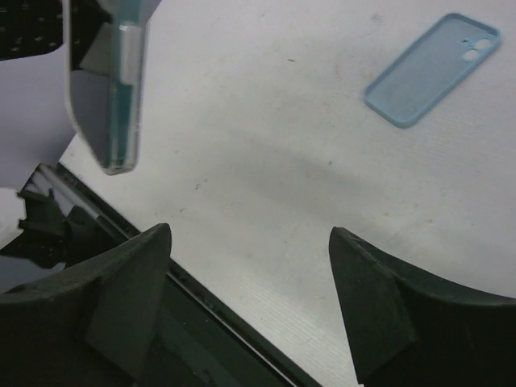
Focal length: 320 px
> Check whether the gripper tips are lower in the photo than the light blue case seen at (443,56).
Yep.
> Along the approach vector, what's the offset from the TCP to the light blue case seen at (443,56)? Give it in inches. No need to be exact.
11
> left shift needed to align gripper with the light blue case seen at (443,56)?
Nope.
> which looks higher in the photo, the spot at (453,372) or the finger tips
The finger tips.
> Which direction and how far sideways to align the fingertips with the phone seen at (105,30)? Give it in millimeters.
left by 51
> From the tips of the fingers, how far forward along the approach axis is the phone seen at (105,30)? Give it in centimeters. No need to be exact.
3
